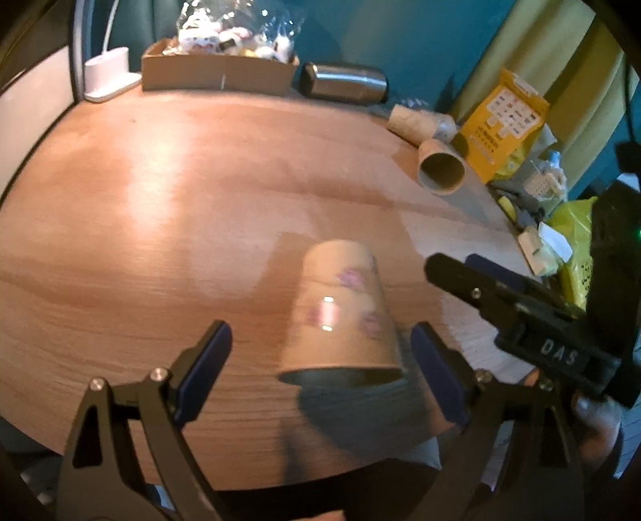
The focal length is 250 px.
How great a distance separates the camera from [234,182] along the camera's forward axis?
21.7 cm

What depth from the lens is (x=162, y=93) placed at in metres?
0.262

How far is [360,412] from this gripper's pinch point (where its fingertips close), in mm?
85

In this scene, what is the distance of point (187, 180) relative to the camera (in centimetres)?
20.0

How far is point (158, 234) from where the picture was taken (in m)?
0.165

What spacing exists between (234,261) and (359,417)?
0.488 ft

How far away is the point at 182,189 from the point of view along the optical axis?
19.4 centimetres

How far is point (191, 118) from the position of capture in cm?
24.8

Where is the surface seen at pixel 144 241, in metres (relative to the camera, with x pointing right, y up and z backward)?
(-0.138, 0.014, -0.158)

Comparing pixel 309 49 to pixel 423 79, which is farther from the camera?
pixel 423 79

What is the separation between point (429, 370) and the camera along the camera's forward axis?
0.296 feet

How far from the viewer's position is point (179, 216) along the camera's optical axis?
18.0 cm

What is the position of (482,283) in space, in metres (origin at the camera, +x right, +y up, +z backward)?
(0.080, -0.012, -0.101)

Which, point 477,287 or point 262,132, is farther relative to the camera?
point 262,132

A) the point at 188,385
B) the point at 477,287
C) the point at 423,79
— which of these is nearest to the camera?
the point at 188,385

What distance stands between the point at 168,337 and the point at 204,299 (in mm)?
37

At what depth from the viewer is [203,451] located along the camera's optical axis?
10.5 cm

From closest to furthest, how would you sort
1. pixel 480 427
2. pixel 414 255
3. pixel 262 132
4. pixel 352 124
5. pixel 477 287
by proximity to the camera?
pixel 480 427 → pixel 477 287 → pixel 414 255 → pixel 262 132 → pixel 352 124

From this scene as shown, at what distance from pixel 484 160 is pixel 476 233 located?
24.9cm

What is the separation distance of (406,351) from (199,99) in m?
0.411

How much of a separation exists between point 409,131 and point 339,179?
215 millimetres

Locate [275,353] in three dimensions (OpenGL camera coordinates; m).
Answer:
(-0.030, -0.063, -0.156)

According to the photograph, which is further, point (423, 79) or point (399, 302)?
point (423, 79)

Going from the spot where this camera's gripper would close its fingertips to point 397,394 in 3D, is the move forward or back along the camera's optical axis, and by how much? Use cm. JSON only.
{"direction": "forward", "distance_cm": 3.5}

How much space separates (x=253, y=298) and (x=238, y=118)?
0.247 m

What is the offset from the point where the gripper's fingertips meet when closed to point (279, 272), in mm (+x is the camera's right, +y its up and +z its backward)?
(-30, 25, -57)

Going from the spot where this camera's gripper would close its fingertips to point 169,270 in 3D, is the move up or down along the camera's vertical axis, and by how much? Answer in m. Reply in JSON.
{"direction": "up", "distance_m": 0.027}
